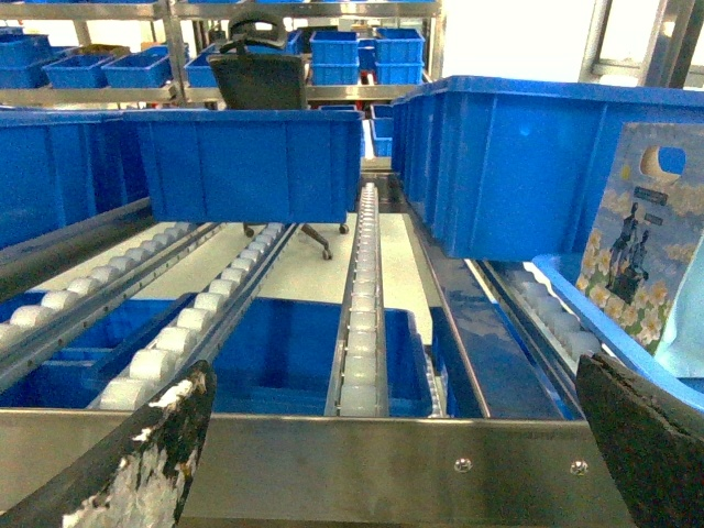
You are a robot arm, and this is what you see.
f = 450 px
From the bag near column 644, row 243 to the point at column 523, row 476 it is seven inches.
Of the point at column 105, row 152 and the bag near column 644, row 243, the more remote from the camera is the point at column 105, row 152.
The photo places the point at column 88, row 163 at a depth of twenty-five inches.
Comparing the point at column 580, row 207 and the point at column 366, row 513, the more distant object is the point at column 580, row 207.
The range from the camera to the point at column 64, row 189 is twenty-three inches.
The scene depth at the point at column 176, row 35 is eighty inches.
